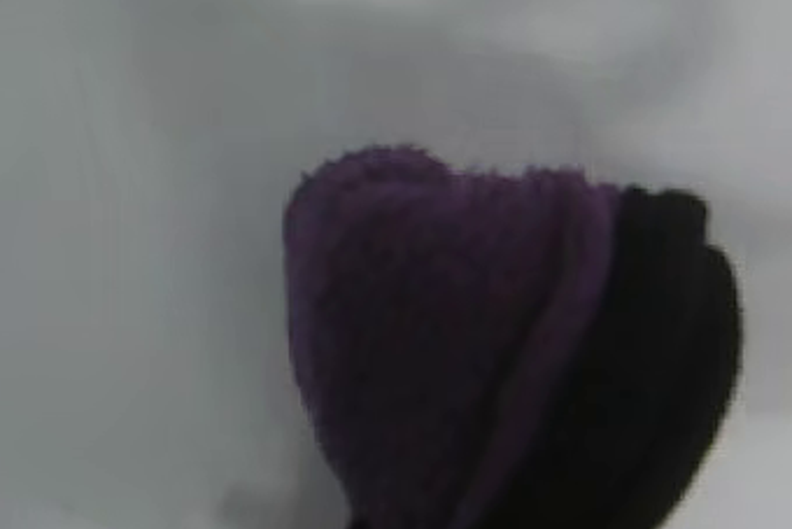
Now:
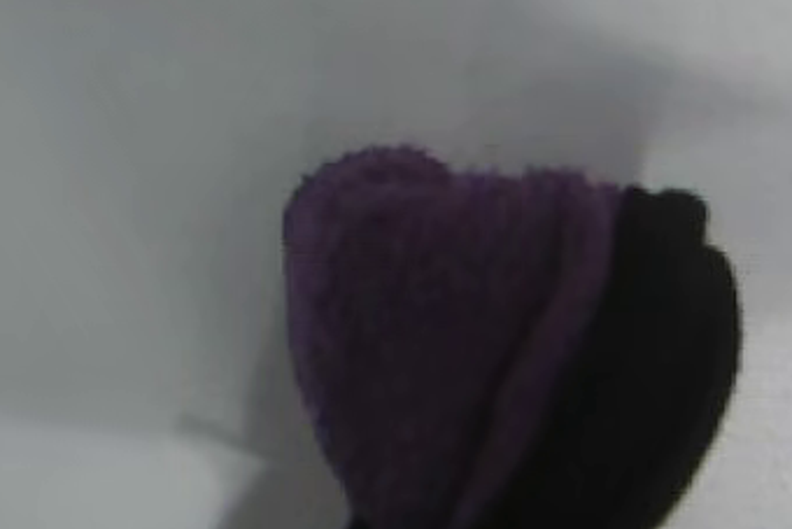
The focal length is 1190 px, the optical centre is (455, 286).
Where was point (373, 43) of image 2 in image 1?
hidden
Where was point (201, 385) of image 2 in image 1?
out of view
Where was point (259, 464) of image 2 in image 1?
out of view
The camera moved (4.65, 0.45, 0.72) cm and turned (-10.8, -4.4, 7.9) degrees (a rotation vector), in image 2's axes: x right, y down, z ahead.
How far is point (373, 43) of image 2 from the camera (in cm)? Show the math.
Match in image 1: hidden, so can't triangulate
Depth ≈ 14.1 cm
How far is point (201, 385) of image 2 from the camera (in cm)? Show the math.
Match in image 1: out of view, so can't triangulate
Depth ≈ 15.7 cm
